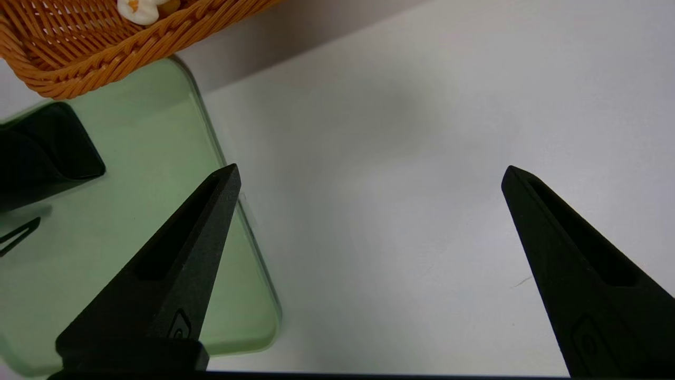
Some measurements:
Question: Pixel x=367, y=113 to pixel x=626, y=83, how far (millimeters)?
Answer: 159 mm.

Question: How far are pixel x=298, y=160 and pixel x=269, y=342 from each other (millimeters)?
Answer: 171 mm.

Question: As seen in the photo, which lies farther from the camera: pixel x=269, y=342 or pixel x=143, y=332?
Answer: Pixel x=269, y=342.

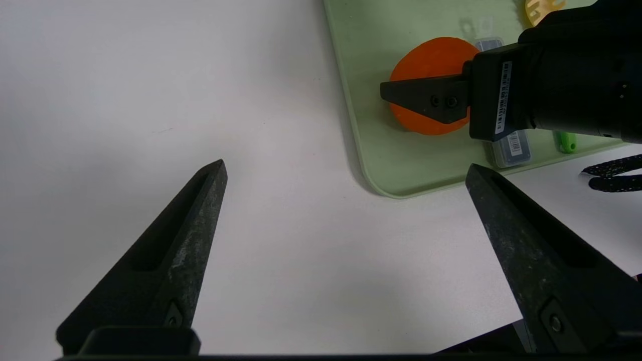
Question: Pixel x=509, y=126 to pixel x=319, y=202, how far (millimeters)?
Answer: 148 mm.

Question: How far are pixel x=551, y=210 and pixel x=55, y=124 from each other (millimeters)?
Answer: 446 mm.

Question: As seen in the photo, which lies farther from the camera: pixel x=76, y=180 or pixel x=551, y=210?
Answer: Pixel x=551, y=210.

